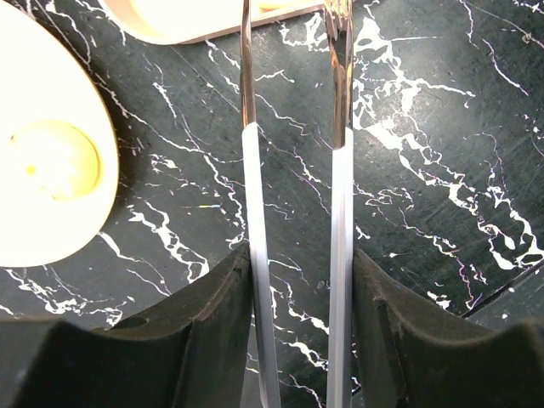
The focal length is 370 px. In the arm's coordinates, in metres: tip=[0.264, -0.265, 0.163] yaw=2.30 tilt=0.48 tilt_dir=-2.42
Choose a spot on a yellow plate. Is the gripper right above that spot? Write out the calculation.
Yellow plate: at (24, 85)
Going straight down, the gripper lands at: (302, 158)
Offset right in the picture ~ -0.198 m
Offset up in the picture ~ 0.053 m
Picture right, in the arm's axes = (cos(yaw), sin(yaw)) = (cos(2.30), sin(2.30)) = (-0.666, 0.746)
Picture up, in the arm's axes = (-sin(yaw), cos(yaw)) = (-0.746, -0.666)
Move = offset right * picture right + offset up * picture up = -0.198 * (-0.666, 0.746) + 0.053 * (-0.746, -0.666) = (0.092, -0.183) m
Target = tip + move = (0.264, -0.265) + (0.092, -0.183) = (0.356, -0.448) m
Length of the move = sqrt(0.092**2 + (-0.183)**2) = 0.205 m
Lined up (within 0.02 m)? 0.205 >= 0.02, so no
